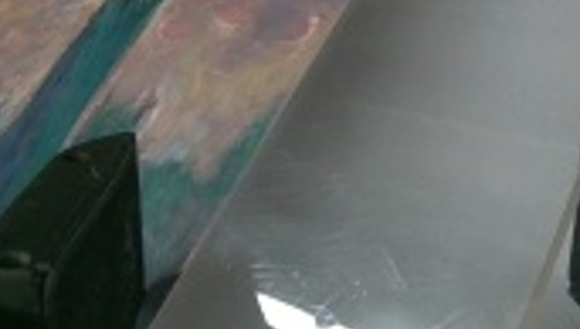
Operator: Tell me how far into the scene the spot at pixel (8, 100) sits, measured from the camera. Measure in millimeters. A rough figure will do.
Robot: Approximately 148mm.
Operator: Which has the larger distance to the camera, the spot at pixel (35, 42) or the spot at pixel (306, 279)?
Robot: The spot at pixel (35, 42).
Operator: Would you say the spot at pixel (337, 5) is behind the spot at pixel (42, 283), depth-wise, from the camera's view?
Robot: Yep.
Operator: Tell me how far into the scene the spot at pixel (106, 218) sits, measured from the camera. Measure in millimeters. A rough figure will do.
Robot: Approximately 80mm.
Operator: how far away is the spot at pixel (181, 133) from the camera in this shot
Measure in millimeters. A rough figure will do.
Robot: Approximately 122mm.
